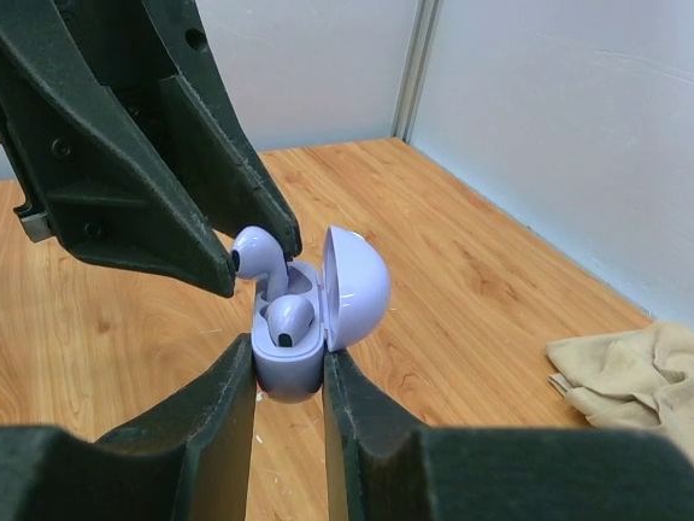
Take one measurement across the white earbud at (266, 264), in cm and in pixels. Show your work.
True size: about 2.1 cm
Edges: (235, 239), (287, 282)
Size in the image = sqrt((287 - 235)^2 + (282 - 239)^2) = 67 px
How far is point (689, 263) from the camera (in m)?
0.54
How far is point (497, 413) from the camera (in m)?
0.43
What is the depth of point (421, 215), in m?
0.70
